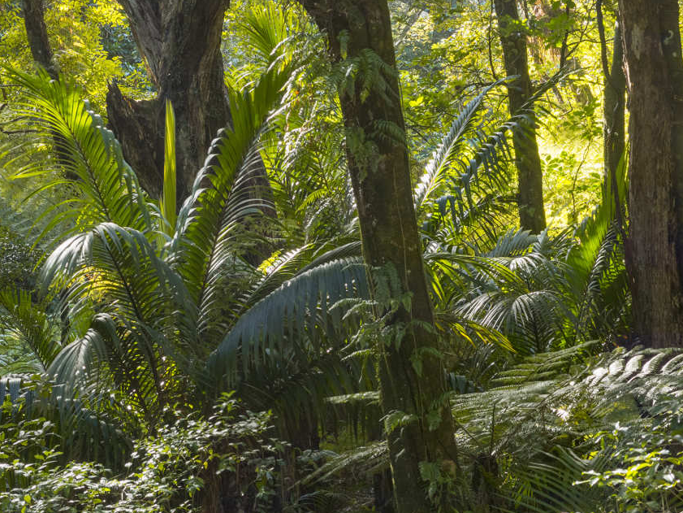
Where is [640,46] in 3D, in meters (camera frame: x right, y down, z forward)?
(1.71, -1.22, 6.54)

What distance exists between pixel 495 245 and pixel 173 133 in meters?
2.77

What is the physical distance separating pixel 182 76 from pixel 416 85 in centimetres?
303

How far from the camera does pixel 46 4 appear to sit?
1277cm

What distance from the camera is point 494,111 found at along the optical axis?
27.2 feet

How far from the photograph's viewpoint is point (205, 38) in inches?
311

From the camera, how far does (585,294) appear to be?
24.3 ft

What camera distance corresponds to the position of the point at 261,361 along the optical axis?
5902 mm

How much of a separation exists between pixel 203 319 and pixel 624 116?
3.52 metres

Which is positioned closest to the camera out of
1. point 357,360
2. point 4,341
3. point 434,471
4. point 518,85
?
point 434,471

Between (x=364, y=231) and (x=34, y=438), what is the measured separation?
1.66 metres

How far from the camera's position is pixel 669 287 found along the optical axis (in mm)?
6413

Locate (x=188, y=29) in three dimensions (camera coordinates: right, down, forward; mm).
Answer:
(-1106, -1641, 7793)

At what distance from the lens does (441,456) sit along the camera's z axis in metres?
4.38

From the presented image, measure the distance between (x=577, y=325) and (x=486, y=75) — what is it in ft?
17.0

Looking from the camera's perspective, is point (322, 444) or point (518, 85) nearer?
point (322, 444)

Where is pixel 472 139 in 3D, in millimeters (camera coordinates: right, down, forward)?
(826, -756, 7168)

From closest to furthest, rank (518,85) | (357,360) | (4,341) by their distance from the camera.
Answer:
(357,360), (4,341), (518,85)

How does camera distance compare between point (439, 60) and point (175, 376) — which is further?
point (439, 60)

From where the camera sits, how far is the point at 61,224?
7.20 meters

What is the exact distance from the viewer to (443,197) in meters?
7.18

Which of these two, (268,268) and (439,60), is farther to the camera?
(439,60)

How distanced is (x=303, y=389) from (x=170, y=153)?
2454 mm
